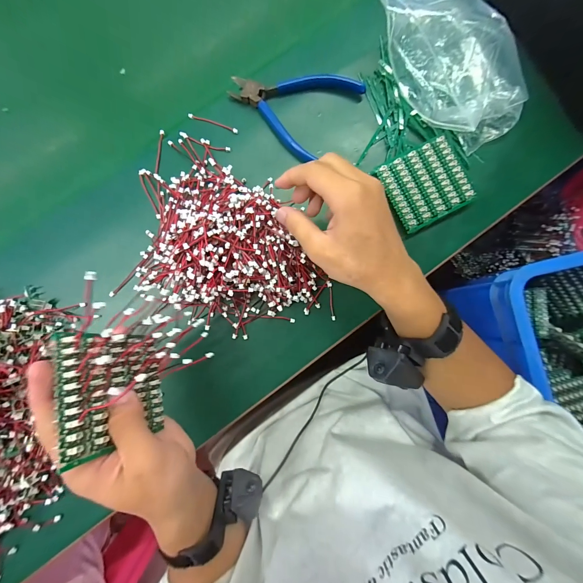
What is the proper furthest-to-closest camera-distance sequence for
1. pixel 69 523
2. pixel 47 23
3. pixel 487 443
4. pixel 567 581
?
1. pixel 47 23
2. pixel 69 523
3. pixel 487 443
4. pixel 567 581

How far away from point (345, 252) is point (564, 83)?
355 mm

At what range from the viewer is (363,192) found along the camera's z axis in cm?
19.5

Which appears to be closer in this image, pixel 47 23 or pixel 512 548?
pixel 512 548

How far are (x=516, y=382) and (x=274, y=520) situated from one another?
12.24 inches

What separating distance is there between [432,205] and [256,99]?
0.741ft

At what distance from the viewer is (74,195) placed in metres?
0.68

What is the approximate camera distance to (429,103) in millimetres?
303

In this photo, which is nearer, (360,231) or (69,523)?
(360,231)

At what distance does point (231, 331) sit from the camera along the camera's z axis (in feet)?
0.96

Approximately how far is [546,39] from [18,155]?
0.92m

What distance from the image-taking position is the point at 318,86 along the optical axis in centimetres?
31.4

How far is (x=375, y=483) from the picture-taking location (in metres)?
0.26

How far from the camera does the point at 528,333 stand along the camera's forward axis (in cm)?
34.6

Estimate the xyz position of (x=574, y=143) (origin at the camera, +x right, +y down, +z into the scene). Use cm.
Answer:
(33.3, -17.4, 32.1)

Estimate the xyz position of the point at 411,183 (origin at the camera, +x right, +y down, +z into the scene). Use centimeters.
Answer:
(13.3, -11.9, 30.2)

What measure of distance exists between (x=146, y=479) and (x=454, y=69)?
48.3 centimetres

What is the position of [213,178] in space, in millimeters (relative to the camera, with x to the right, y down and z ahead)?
(-83, -120, 290)

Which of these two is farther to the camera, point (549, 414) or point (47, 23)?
point (47, 23)

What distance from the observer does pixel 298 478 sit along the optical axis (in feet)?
1.14

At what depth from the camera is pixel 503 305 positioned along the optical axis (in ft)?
1.24

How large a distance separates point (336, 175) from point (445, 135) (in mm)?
201

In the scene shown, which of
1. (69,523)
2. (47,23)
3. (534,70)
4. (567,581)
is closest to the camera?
(567,581)
